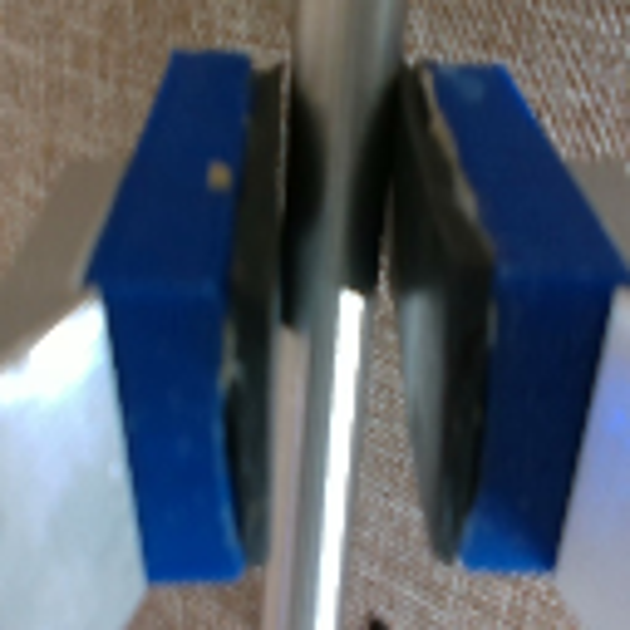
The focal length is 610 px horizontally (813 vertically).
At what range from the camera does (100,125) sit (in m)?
0.477

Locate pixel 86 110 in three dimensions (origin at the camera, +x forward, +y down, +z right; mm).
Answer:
(478, -118, -179)

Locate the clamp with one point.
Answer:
[346,346]

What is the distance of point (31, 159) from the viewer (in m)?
0.501

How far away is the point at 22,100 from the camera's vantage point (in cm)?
49.2

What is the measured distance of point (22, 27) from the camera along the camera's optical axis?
1.577ft

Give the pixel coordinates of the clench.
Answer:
(342, 371)

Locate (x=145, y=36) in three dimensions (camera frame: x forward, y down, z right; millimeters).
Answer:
(445, -151, -124)

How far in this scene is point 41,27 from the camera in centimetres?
47.8

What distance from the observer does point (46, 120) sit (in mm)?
490

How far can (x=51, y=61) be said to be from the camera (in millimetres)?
480

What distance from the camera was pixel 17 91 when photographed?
0.492 m
